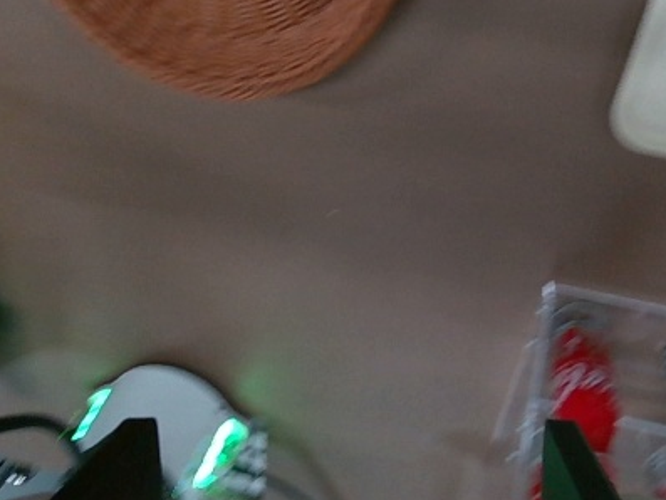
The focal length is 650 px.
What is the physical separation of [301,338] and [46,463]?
463 millimetres

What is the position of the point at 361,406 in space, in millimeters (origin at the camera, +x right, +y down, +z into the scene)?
(33, 172, 726)

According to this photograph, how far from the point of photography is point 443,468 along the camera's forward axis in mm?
750

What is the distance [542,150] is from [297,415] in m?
0.420

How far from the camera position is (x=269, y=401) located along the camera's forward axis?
757 millimetres

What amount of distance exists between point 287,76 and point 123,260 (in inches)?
12.37

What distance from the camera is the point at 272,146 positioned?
0.574 m

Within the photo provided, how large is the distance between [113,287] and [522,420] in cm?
45.4

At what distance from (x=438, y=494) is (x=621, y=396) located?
0.268 meters

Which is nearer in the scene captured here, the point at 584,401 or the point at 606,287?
the point at 584,401

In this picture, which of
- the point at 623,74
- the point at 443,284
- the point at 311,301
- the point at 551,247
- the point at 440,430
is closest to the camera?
the point at 623,74

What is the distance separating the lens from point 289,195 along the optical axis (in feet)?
1.959

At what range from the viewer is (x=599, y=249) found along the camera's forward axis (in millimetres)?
545

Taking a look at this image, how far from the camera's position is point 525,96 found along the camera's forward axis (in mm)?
491

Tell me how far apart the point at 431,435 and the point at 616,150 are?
15.08 inches

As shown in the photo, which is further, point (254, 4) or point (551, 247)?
point (551, 247)

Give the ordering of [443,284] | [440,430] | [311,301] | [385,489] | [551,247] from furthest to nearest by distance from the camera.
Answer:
[385,489] > [440,430] > [311,301] > [443,284] > [551,247]

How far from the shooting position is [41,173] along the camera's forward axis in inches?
25.76

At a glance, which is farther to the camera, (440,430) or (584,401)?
(440,430)

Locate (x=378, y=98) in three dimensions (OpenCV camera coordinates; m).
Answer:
(0.037, -0.123, 0.523)

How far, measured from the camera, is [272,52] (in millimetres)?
493

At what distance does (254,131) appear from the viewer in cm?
57.0

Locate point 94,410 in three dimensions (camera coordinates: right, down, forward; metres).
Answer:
(-0.258, 0.175, 0.752)
